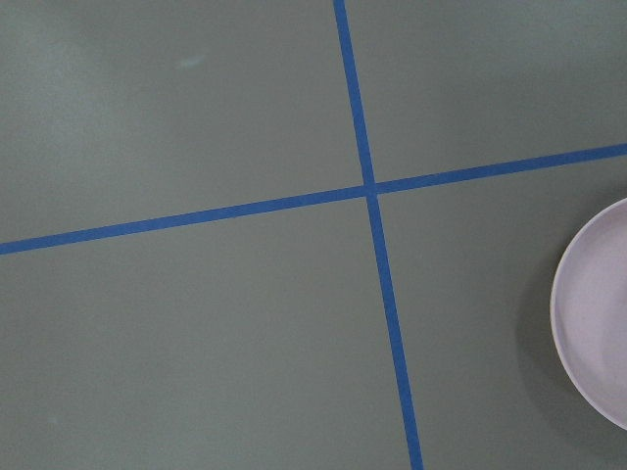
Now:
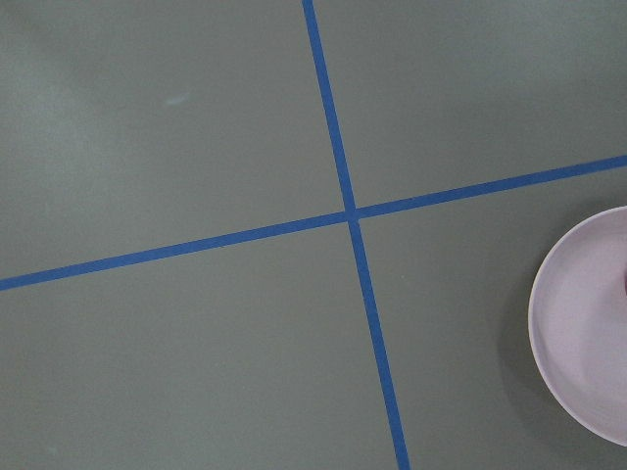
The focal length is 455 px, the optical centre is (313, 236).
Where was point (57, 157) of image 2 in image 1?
[64, 117]
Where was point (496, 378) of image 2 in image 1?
[512, 363]
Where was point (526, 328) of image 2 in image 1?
[546, 313]
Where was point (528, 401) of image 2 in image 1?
[544, 388]
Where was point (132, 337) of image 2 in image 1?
[139, 307]
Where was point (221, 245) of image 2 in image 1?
[234, 216]
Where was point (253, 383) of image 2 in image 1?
[262, 359]
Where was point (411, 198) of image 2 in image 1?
[434, 174]
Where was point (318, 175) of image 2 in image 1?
[337, 147]
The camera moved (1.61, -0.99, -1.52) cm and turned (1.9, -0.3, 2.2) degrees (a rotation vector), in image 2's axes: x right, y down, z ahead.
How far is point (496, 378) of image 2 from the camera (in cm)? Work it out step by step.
Match in image 1: (512, 363)
Lens distortion: small
Without the rotation = (512, 363) rotated by (-1.9, 0.3, -2.2) degrees = (522, 372)
Shift in x = 522 - 496 = 26 px
Pixels from centre = 522 - 313 = 209 px
Depth = (focal length × move right - pixels from centre × move ahead) / shift = (455 × 1.61 - 209 × (-1.52)) / 26 = (732.55 - (-317.68)) / 26 = 1050.23 / 26 = 40.4 cm
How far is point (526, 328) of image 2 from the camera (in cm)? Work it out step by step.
Match in image 1: (546, 313)
Lens distortion: small
Without the rotation = (546, 313) rotated by (-1.9, 0.3, -2.2) degrees = (553, 320)
Shift in x = 553 - 526 = 27 px
Pixels from centre = 553 - 313 = 240 px
Depth = (focal length × move right - pixels from centre × move ahead) / shift = (455 × 1.61 - 240 × (-1.52)) / 27 = (732.55 - (-364.8)) / 27 = 1097.35 / 27 = 40.6 cm
